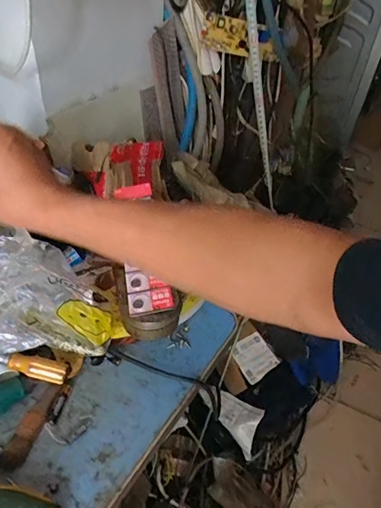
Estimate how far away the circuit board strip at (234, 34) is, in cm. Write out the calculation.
Edge pixels: (201, 30), (272, 46)
Physical size ≈ 14.0 cm
Apparent size = √((272 − 201)² + (46 − 30)²) = 73 px
Focal length ≈ 400 px
Depth = focal length × physical size ÷ apparent size = 400 × 14.0 ÷ 73 = 76.7 cm
